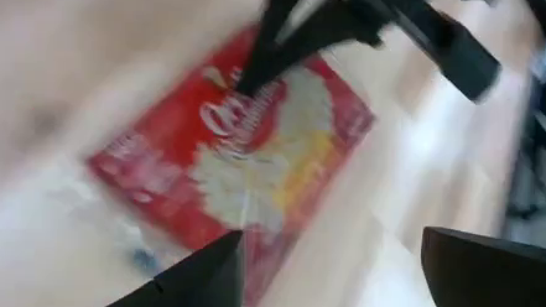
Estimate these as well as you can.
Which is closer to the camera if you compare the spot at pixel <72, 90> and the bag located at <230, 164>? spot at pixel <72, 90>
how far away is the spot at pixel <68, 261> from the camera in this shot
[centimeters] Digits only. 16.4
Between the spot at pixel <68, 261> and the spot at pixel <273, 126>, what's the distance, in centimeters? Digits only. 12.8
From the camera, how far is the spot at pixel <273, 126>, in centimeters? Digits only. 24.2
Range to the spot at pixel <208, 180>, in centimeters? Digits only. 21.1
How far into the scene is the spot at pixel <56, 29>, counting from the camera, in centimeters? Digits only. 19.1
How far from the camera would you say the spot at pixel <133, 48> is, in centimeters? Digits only. 21.4
